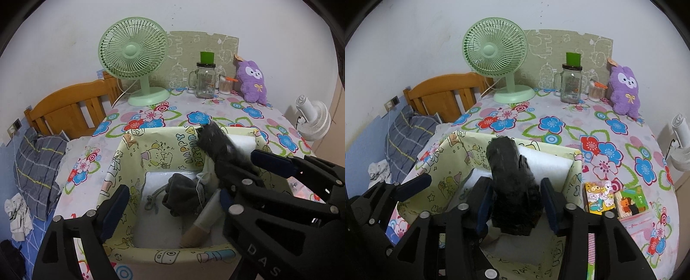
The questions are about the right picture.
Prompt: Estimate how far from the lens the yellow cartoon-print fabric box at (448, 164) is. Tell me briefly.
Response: That's 7.8 inches.

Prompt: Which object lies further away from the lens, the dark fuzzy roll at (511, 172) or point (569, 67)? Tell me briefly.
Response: Looks like point (569, 67).

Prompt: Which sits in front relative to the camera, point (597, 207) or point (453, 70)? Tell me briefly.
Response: The nearer one is point (597, 207).

